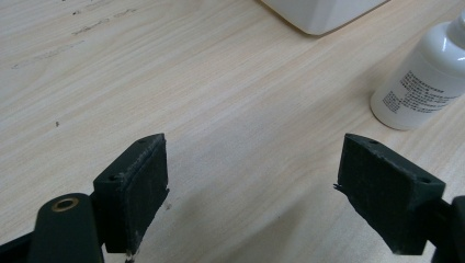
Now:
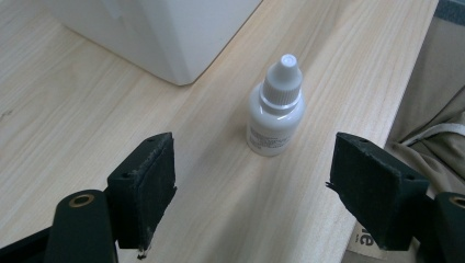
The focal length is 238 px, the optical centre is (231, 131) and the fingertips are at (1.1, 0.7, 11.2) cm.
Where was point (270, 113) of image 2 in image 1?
[458, 46]
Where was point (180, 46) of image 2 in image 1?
out of view
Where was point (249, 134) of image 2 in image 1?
[387, 90]
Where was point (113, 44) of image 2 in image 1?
out of view
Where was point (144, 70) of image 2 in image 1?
[272, 11]
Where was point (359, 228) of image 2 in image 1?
out of view
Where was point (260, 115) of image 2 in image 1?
[440, 52]
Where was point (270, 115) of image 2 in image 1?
[455, 50]
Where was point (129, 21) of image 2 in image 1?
out of view
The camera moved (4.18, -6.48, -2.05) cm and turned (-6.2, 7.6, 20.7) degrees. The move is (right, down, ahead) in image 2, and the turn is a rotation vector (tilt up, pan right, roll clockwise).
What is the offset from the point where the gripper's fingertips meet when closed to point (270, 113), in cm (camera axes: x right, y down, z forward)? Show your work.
In image 1: (458, 46)
Lens distortion: small
With the camera's turn undone = (458, 46) rotated by (6.2, -7.6, -20.7) degrees = (371, -41)
Parallax in y = -41 − 113 = -154 px
Pixels from centre = -41 − 131 = -172 px
Depth = (focal length × move down − pixels from centre × move ahead) / parallax = (238 × (-6.48) − (-172) × (-2.05)) / (-154) = (-1542.24 − 352.6) / (-154) = -1894.84 / (-154) = 12.3 cm
Right of the camera = (x − centre x) × depth / focal length = (270 − 231) × 12.3 / 238 = 2.0 cm
Down from the camera = (y − centre y) × depth / focal length = (113 − 131) × 12.3 / 238 = -0.9 cm
Offset = (right, down, depth) − fingertips = (2.0, -0.9, 12.3) − (1.1, 0.7, 11.2) = (0.9, -1.6, 1.1) cm
Between the fingers? no
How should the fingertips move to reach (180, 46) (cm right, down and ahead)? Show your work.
In image 1: out of view, so can't triangulate
Estimated depth ≈ 14.5 cm
Right of the camera = (x − centre x) × depth / focal length = (180 − 231) × 14.5 / 238 = -3.1 cm
Down from the camera = (y − centre y) × depth / focal length = (46 − 131) × 14.5 / 238 = -5.2 cm
Offset = (right, down, depth) − fingertips = (-3.1, -5.2, 14.5) − (1.1, 0.7, 11.2) = (-4.2, -5.9, 3.3) cm
Between the fingers? no
